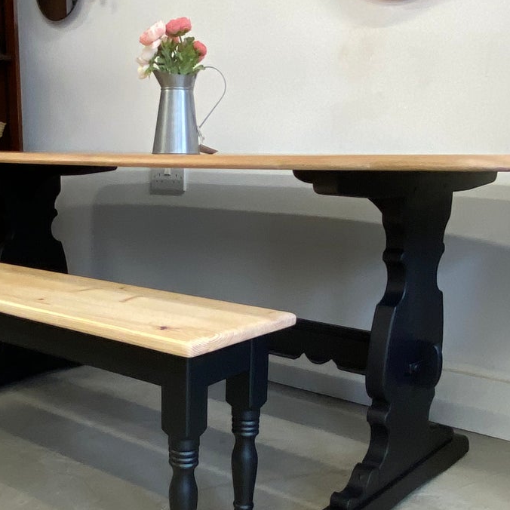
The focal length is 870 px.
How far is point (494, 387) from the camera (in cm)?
228.2
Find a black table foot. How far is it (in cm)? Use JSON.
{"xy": [391, 358], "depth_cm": 181.9}
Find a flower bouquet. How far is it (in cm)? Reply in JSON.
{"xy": [175, 81], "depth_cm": 205.2}
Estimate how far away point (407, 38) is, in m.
2.304
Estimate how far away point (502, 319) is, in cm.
225.5
